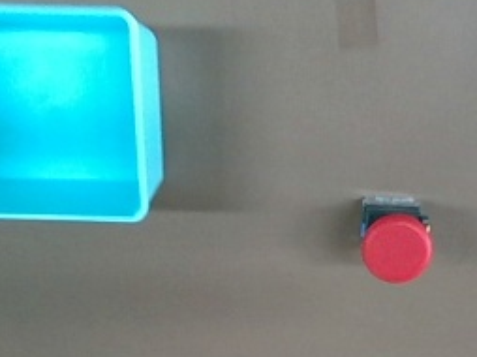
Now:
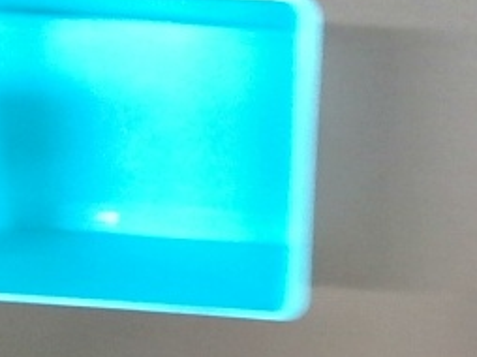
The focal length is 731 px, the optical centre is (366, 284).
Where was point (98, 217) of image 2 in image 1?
[18, 168]
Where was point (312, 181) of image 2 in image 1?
[168, 136]
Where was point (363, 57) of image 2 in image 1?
[194, 48]
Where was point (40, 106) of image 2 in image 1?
out of view
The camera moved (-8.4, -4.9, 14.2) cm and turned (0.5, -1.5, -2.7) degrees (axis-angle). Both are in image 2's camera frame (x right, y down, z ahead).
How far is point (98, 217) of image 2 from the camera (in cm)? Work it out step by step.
Same point in image 1: (18, 168)
Lens distortion: small
Corrected for the turn = (18, 168) rotated by (-0.5, 1.5, 2.7) degrees = (47, 160)
Shift in y = 160 - 217 = -57 px
Pixels from centre = 160 - 284 = -124 px
Depth = (focal length * move down - pixels from centre * move ahead) / shift = (731 * (-4.9) - (-124) * 14.2) / (-57) = (-3581.9 - (-1760.8)) / (-57) = -1821.1 / (-57) = 31.9 cm
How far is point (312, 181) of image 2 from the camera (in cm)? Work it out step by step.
Same point in image 1: (168, 136)
Lens distortion: small
Corrected for the turn = (168, 136) rotated by (-0.5, 1.5, 2.7) degrees = (196, 135)
Shift in x = 196 - 312 = -116 px
Pixels from centre = 196 - 366 = -170 px
Depth = (focal length * move right - pixels from centre * move ahead) / shift = (731 * (-8.4) - (-170) * 14.2) / (-116) = (-6140.4 - (-2414)) / (-116) = -3726.4 / (-116) = 32.1 cm
